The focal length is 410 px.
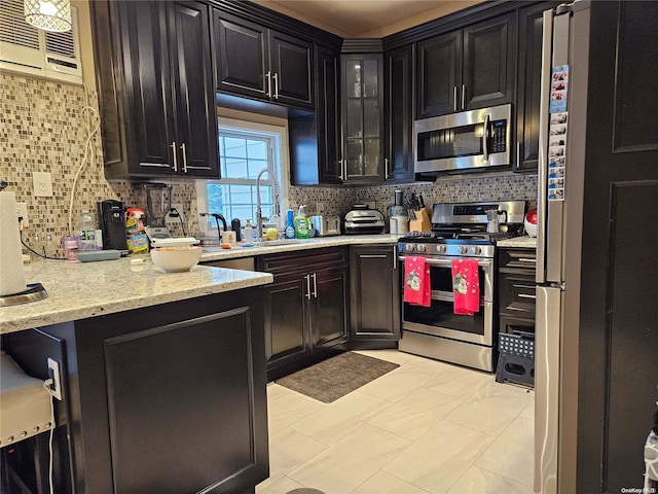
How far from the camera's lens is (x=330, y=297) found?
10.4ft

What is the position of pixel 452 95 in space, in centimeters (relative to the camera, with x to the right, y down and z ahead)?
(97, -119, 322)

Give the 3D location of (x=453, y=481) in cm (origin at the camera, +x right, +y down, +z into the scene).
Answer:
(52, 98, 172)

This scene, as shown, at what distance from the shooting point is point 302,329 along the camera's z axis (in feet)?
9.68

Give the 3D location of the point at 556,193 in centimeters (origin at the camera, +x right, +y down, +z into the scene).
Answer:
(78, -18, 141)

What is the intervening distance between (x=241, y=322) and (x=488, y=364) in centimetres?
201

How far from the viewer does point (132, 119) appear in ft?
7.79

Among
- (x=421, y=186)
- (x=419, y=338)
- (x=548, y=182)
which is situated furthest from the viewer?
(x=421, y=186)

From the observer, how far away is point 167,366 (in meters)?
1.33

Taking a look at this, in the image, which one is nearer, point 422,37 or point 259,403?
point 259,403

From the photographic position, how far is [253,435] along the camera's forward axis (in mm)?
1586

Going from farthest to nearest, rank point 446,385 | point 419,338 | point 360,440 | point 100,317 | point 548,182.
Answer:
point 419,338 > point 446,385 > point 360,440 > point 548,182 > point 100,317

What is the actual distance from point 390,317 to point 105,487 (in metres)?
2.39

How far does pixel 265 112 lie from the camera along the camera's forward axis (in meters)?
3.43

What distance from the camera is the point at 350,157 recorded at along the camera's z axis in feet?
12.0

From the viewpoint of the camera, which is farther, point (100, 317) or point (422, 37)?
point (422, 37)

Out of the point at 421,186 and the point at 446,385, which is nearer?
the point at 446,385

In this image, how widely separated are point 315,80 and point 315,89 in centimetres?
6

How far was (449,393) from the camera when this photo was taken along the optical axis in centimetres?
255

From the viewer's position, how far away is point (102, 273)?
1.73 metres

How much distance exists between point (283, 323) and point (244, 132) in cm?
162

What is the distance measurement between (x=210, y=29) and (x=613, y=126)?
7.94 feet

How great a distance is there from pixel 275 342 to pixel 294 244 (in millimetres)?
684
